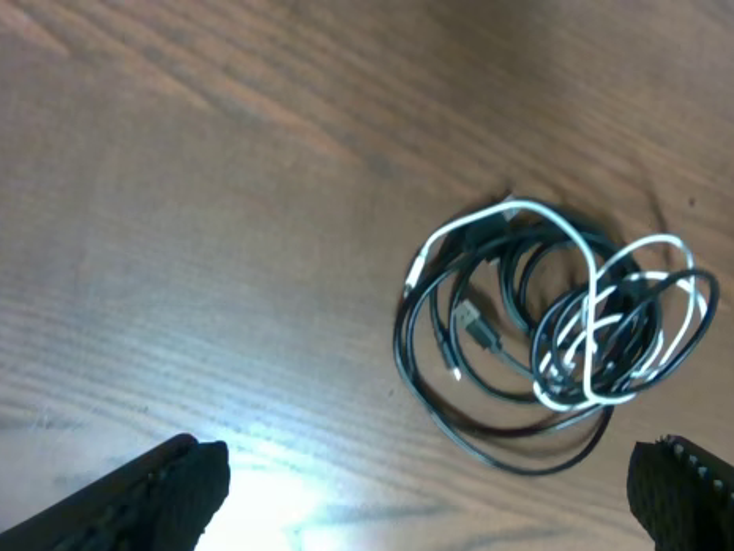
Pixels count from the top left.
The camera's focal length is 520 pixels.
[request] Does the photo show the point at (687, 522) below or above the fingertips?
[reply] below
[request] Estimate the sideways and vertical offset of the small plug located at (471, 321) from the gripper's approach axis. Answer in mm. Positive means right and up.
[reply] 25, -90
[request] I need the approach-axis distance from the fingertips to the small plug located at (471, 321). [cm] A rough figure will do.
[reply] 21
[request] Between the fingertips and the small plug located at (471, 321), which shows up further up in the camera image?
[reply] the small plug located at (471, 321)
